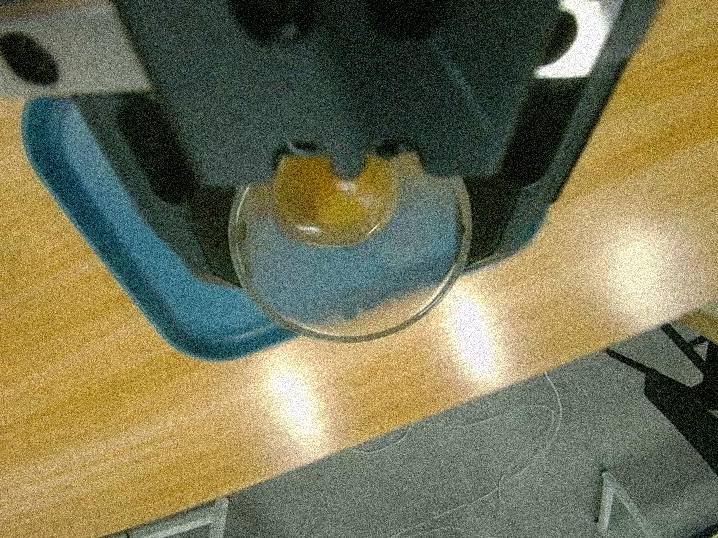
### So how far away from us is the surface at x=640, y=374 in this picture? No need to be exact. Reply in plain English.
The range from the camera to the surface at x=640, y=374 is 62 in.

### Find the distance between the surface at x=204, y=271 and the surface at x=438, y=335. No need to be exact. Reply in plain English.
The surface at x=204, y=271 and the surface at x=438, y=335 sit about 8 in from each other.

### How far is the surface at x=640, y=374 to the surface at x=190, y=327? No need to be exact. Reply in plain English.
The surface at x=190, y=327 lies at a distance from the surface at x=640, y=374 of about 83 in.

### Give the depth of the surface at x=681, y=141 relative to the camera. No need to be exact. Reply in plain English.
Seen from the camera, the surface at x=681, y=141 lies at a depth of 8 in.

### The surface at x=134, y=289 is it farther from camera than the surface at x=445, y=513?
No.

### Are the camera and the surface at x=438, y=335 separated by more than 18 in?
No.

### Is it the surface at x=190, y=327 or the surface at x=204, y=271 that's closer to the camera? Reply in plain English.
Checking the surface at x=190, y=327 against the surface at x=204, y=271, the one with less depth is the surface at x=204, y=271.

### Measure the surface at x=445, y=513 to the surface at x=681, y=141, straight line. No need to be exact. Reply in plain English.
As the crow flies, the surface at x=445, y=513 to the surface at x=681, y=141 is 89 in.

